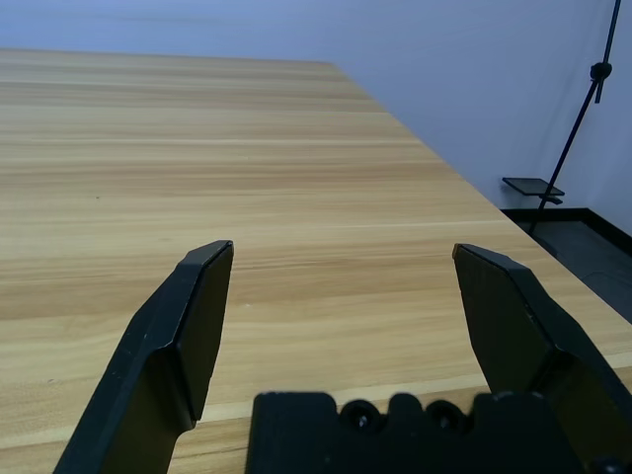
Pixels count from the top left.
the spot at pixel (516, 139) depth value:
130.4 cm
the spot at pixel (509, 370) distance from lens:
9.3 cm
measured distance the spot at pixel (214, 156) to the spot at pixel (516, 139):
120.5 cm
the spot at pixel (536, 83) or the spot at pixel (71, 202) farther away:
the spot at pixel (536, 83)
